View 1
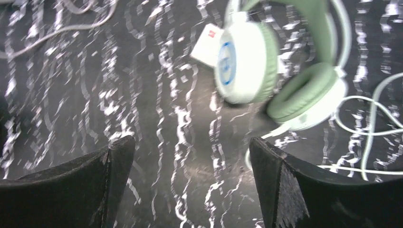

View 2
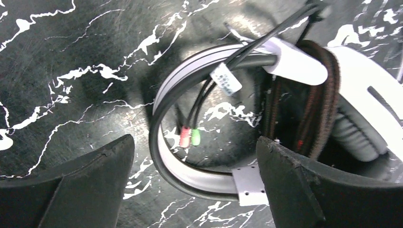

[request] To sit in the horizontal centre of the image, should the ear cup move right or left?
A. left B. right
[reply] A.
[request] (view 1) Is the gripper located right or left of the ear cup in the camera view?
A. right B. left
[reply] B.
